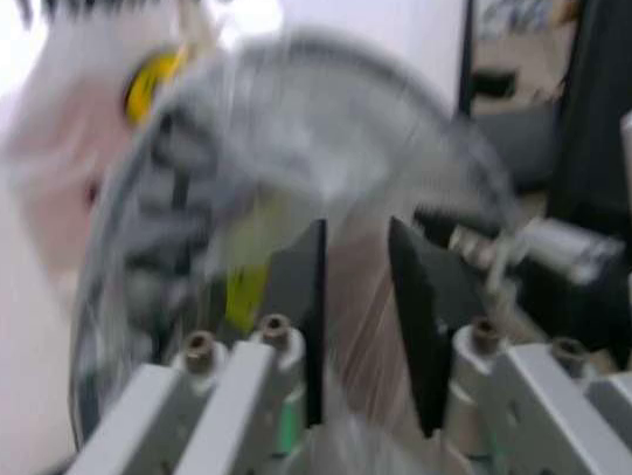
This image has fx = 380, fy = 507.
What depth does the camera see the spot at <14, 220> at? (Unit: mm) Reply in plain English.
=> Relative to the camera, the spot at <14, 220> sits at a depth of 381 mm.
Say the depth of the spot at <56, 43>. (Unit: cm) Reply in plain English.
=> The spot at <56, 43> sits 33.8 cm from the camera.
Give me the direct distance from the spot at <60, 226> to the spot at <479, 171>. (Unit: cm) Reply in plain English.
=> In the real scene, the spot at <60, 226> and the spot at <479, 171> are separated by 38.3 cm, point to point.
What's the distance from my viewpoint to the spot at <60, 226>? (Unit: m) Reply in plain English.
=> In camera coordinates, the spot at <60, 226> has a depth of 0.379 m.
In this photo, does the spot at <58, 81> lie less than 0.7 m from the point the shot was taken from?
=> yes
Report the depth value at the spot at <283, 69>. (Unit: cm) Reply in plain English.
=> The spot at <283, 69> is at a depth of 19.4 cm.
